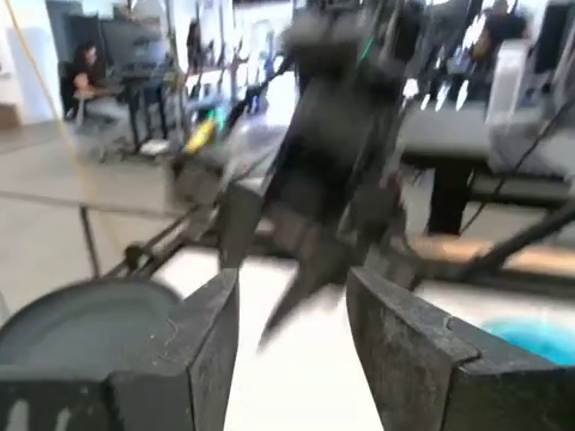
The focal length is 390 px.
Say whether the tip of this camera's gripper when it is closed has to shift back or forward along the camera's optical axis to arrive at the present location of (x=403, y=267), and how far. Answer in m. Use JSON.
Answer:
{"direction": "forward", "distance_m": 0.134}

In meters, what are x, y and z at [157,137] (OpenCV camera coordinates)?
(-1.479, -0.889, 4.317)

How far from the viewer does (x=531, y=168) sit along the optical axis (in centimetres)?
88.0

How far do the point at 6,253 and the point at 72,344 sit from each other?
2572mm

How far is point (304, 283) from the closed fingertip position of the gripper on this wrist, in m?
0.134

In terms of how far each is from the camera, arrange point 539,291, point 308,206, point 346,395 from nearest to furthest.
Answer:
point 308,206 → point 346,395 → point 539,291

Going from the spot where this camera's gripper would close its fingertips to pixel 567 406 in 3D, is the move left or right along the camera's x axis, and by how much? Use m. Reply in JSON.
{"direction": "right", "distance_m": 0.025}

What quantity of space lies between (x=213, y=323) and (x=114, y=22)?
13.940 feet

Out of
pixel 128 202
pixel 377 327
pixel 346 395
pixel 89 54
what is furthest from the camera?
pixel 89 54

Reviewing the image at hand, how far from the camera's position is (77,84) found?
3.787m

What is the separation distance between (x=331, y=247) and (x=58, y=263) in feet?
8.309

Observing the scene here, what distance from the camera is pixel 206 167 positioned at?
0.805ft

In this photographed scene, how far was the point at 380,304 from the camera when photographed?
0.085 metres

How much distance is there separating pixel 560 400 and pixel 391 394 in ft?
0.145

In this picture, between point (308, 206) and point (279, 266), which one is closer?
point (308, 206)

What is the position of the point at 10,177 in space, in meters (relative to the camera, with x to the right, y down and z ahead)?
(-2.805, -0.382, 3.726)

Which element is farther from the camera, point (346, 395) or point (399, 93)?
point (346, 395)

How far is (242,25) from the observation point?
453.0 cm

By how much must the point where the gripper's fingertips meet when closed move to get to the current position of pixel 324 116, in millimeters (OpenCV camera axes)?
(18, -80, 130)

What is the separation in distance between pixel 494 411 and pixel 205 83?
4.932m

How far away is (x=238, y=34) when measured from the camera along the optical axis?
14.940 ft

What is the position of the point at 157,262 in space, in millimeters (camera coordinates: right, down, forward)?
(-234, 85, 682)

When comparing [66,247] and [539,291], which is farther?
[66,247]

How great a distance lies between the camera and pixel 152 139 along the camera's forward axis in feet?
14.126

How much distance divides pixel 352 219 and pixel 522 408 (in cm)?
19.9

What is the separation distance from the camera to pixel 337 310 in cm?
58.4

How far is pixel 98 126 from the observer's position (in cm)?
426.2
